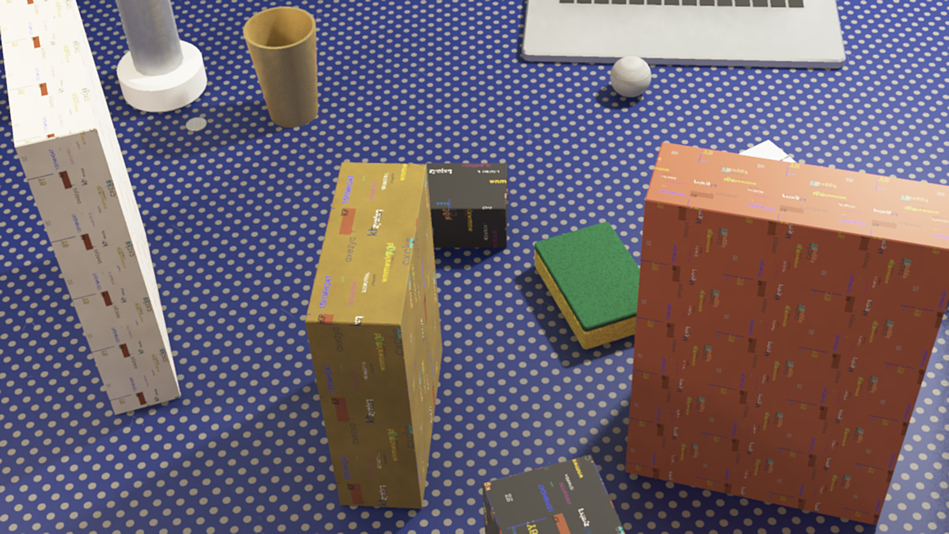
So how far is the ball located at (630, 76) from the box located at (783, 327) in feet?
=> ~1.7 feet.
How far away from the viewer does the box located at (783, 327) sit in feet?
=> ~2.8 feet.
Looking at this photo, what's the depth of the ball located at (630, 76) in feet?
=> ~4.3 feet.
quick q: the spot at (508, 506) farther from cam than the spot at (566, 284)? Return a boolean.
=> False
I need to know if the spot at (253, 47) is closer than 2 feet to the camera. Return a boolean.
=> False
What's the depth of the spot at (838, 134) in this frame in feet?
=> ~4.2 feet.
